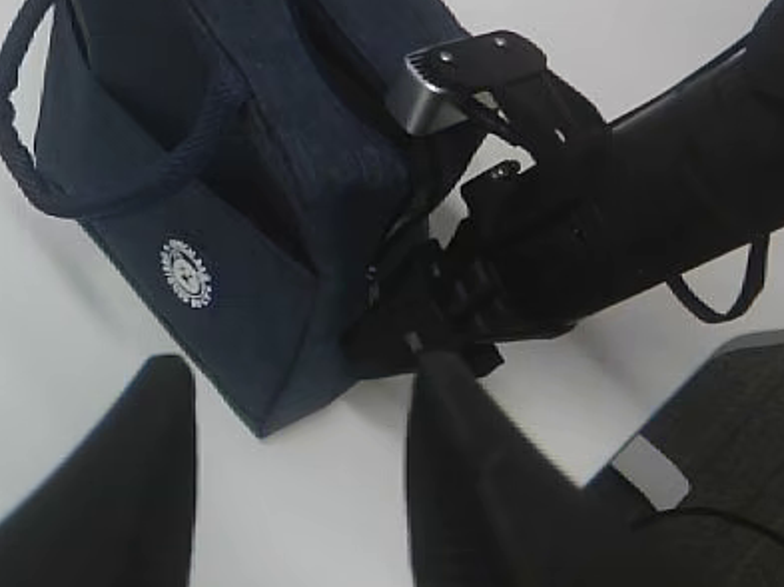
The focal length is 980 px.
**A stop to keep the round white logo from being dragged toward the gripper should go on which side of the round white logo, right or left, in the camera's view?
A) right B) left**
A)

**If a crop mistakenly cut the round white logo out of the photo, which half was removed, left or right?
A) right B) left**
B)

